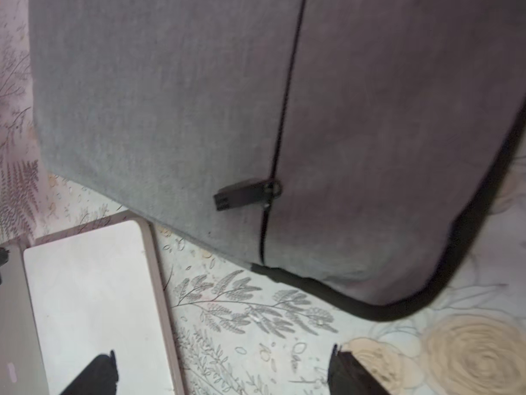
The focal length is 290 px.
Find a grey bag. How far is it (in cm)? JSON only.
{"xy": [319, 89], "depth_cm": 10.4}
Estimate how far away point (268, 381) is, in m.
0.17
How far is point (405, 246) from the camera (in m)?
0.10
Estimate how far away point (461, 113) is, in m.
0.09
